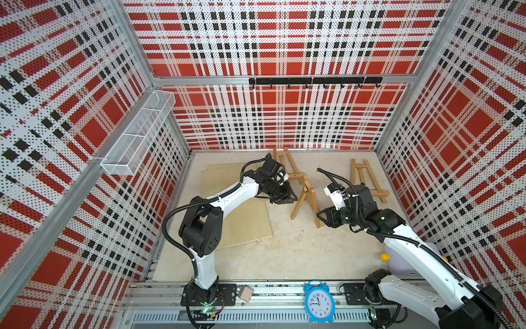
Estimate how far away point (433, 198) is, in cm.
84.6
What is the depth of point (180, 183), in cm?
112.8
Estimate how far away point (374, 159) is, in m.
1.207
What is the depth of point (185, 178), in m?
1.134
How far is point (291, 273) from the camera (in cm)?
80.5
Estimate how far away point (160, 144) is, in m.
1.001
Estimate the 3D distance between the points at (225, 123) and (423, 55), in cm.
98.1
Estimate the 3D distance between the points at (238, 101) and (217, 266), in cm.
77.2
